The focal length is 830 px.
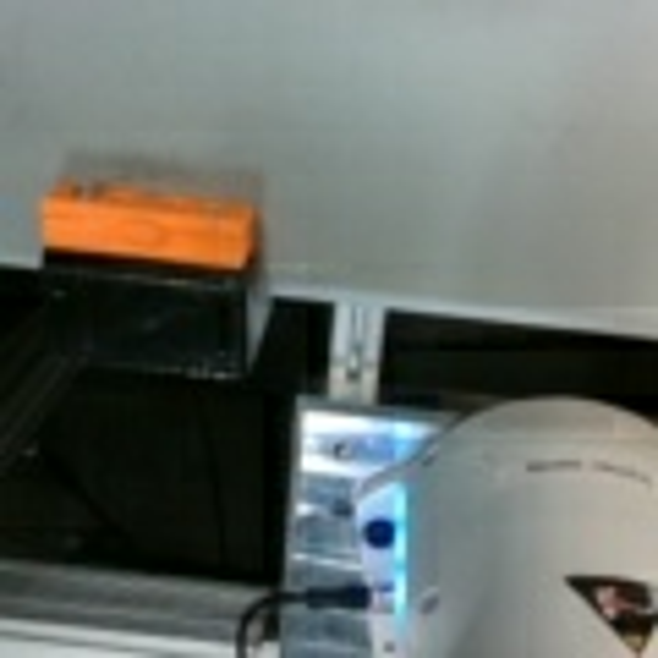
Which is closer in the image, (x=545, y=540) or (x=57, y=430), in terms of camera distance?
(x=545, y=540)

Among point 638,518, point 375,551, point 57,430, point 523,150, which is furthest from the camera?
point 57,430

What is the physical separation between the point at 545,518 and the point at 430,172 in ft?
0.503

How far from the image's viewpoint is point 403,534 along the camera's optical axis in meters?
0.362

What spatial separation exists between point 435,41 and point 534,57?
2.6 centimetres

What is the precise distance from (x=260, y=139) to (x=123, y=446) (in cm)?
84.4

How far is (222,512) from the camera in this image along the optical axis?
1.002 m

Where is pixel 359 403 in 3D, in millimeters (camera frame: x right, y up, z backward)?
(3, -22, -395)

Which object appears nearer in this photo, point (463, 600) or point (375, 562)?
point (463, 600)

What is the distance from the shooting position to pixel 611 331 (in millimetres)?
251

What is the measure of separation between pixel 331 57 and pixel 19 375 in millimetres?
566

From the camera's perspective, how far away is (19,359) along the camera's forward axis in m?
0.695

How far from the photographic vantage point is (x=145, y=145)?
23.5 centimetres

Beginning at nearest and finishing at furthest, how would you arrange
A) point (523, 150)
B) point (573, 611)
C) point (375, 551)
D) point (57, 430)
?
point (523, 150) → point (573, 611) → point (375, 551) → point (57, 430)

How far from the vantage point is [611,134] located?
0.222 m

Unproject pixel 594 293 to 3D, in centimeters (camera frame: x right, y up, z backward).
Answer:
(7.1, 1.9, -24.4)

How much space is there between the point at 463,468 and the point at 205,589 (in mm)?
241

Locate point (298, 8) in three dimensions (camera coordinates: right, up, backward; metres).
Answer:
(-0.014, 0.090, -0.214)

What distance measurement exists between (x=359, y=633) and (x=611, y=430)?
0.181 meters

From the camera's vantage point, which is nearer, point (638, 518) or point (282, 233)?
point (282, 233)

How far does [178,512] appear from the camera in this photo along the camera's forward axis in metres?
1.023

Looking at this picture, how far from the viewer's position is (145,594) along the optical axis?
0.528 metres

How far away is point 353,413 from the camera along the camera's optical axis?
39.5cm
